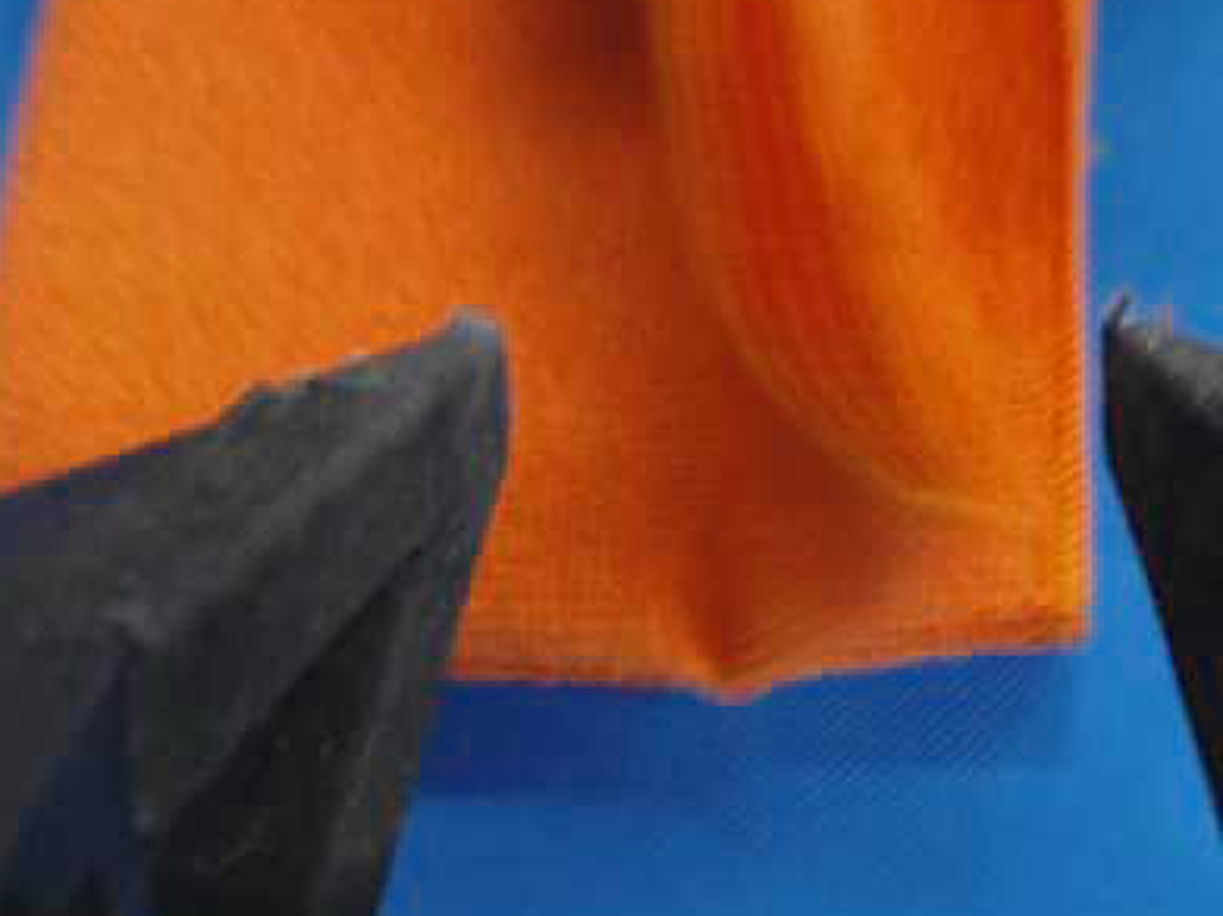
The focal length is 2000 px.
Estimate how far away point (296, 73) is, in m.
0.274
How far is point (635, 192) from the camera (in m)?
0.263
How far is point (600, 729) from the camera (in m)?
0.242
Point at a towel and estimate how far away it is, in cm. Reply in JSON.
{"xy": [553, 152], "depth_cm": 26.6}
